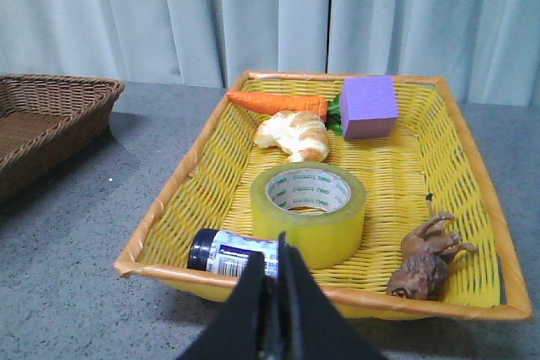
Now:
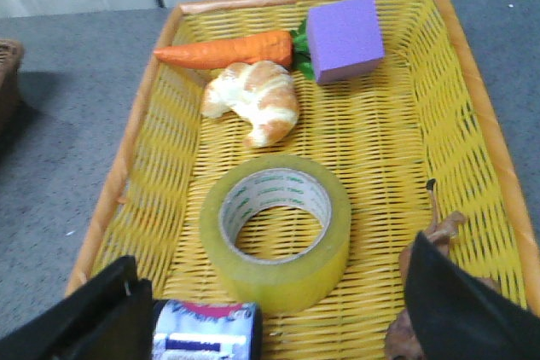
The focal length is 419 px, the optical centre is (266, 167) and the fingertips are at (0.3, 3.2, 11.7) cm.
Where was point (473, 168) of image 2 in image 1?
[462, 185]
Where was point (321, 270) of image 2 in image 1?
[341, 225]
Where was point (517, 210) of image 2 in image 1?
[491, 201]
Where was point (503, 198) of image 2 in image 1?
[482, 197]
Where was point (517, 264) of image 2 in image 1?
[490, 234]
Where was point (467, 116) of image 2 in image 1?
[458, 154]
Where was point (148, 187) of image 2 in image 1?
[208, 175]
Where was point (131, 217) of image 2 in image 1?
[196, 188]
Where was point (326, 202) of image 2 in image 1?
[347, 191]
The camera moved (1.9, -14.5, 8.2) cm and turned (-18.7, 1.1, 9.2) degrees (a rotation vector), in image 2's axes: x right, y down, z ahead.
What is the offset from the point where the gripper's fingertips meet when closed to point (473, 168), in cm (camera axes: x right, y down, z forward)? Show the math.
Match in image 1: (462, 185)
Lens distortion: small
Corrected for the turn = (462, 185) rotated by (18.7, -1.1, -9.2) degrees = (451, 13)
Shift in y = 13 - 168 = -155 px
Pixels from centre = 13 - 167 = -154 px
Depth = (focal length × move down - pixels from centre × move ahead) / shift = (419 × (-14.5) - (-154) × 8.2) / (-155) = (-6075.5 - (-1262.8)) / (-155) = -4812.7 / (-155) = 31.0 cm
Right of the camera ≈ 15.2 cm
Down from the camera ≈ 0.1 cm
From the fingertips = (right, down, depth) - fingertips = (15.2, 0.1, 31.0) - (0.3, 3.2, 11.7) = (14.9, -3.1, 19.3) cm
Between the fingers? no
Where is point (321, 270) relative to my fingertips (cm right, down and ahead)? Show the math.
Match in image 1: (341, 225)
Lens distortion: small
Corrected for the turn = (341, 225) rotated by (18.7, -1.1, -9.2) degrees = (331, 75)
Shift in y = 75 - 270 = -195 px
Pixels from centre = 75 - 167 = -92 px
Depth = (focal length × move down - pixels from centre × move ahead) / shift = (419 × (-14.5) - (-92) × 8.2) / (-195) = (-6075.5 - (-754.4)) / (-195) = -5321.1 / (-195) = 27.3 cm
Right of the camera = (x - centre x) × depth / focal length = (321 - 266) × 27.3 / 419 = 3.6 cm
Down from the camera = (y - centre y) × depth / focal length = (270 - 167) × 27.3 / 419 = 6.7 cm
From the fingertips = (right, down, depth) - fingertips = (3.6, 6.7, 27.3) - (0.3, 3.2, 11.7) = (3.3, 3.5, 15.6) cm
Between the fingers? no
